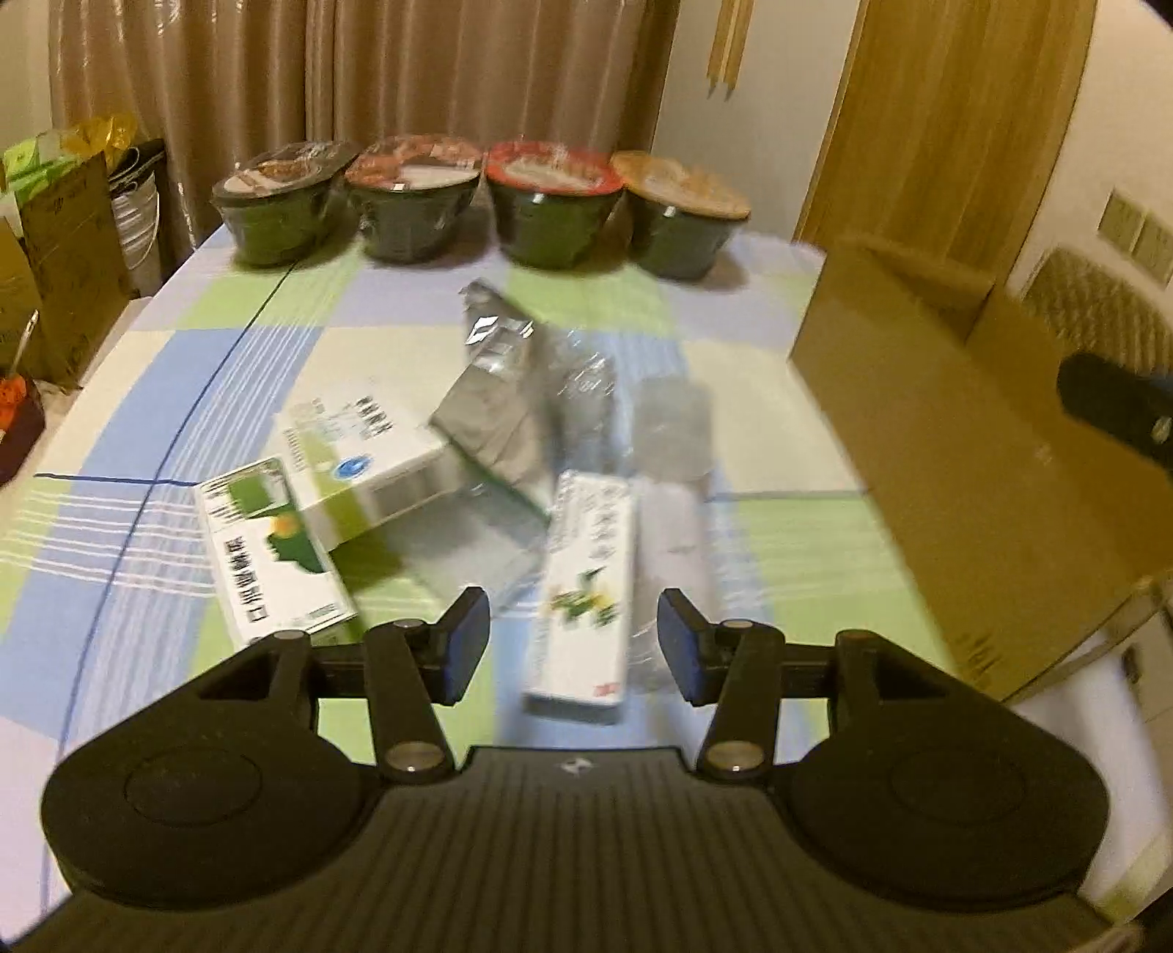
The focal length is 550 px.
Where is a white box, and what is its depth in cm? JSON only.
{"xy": [580, 640], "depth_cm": 22.0}
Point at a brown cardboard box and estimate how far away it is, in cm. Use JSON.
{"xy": [1032, 531], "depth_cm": 19.8}
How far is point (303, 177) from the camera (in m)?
0.409
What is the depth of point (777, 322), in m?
0.500
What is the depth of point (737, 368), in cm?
42.9
